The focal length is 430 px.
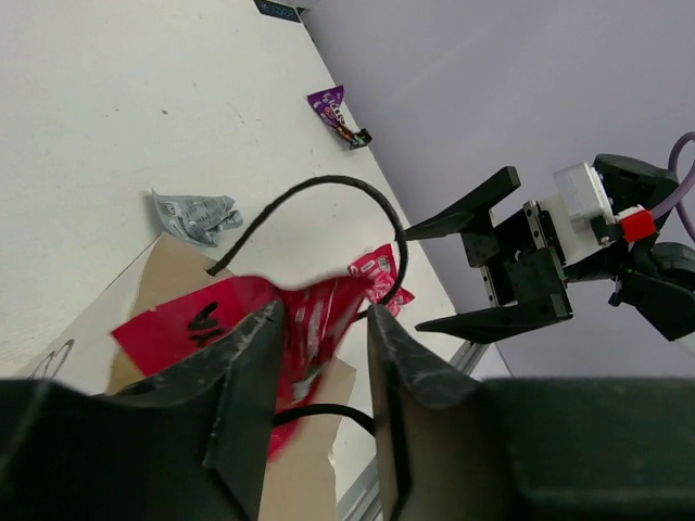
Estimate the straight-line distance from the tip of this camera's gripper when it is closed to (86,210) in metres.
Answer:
0.335

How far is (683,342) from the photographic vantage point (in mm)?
378

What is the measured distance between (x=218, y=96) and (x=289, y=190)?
15.4cm

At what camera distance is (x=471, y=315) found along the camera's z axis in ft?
1.219

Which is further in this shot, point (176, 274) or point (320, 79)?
point (320, 79)

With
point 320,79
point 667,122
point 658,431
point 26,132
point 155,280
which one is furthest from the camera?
point 320,79

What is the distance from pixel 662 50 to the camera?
0.576 meters

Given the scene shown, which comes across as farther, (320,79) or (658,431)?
(320,79)

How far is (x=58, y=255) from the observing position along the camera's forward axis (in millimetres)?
356

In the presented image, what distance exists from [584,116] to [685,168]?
154 mm

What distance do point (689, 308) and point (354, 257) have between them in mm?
396

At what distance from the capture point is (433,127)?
77.6cm

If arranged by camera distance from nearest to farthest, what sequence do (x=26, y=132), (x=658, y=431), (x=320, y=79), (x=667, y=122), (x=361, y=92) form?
1. (x=658, y=431)
2. (x=26, y=132)
3. (x=667, y=122)
4. (x=320, y=79)
5. (x=361, y=92)

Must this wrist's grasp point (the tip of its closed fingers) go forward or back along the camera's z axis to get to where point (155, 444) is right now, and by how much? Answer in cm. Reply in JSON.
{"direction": "back", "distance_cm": 10.3}

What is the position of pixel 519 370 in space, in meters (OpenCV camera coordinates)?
(0.357, 0.210, 0.839)

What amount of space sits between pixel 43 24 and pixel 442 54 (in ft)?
1.895

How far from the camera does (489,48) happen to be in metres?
0.688

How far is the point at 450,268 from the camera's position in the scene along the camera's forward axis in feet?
2.733

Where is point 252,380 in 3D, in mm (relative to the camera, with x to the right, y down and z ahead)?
(-16, 22, 80)

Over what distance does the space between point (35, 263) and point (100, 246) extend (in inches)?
2.10

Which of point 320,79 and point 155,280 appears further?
point 320,79

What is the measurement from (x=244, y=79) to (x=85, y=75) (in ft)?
0.746

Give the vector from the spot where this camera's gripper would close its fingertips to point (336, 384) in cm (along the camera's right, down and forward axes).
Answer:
(0.4, 4.9, 8.3)

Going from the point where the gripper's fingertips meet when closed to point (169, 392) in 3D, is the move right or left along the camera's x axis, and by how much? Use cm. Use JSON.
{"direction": "left", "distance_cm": 2.3}

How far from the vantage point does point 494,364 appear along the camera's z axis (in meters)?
0.824

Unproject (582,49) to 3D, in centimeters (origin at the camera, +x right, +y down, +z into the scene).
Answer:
(36.0, -31.9, 62.4)

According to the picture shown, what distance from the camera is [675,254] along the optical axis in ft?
1.256
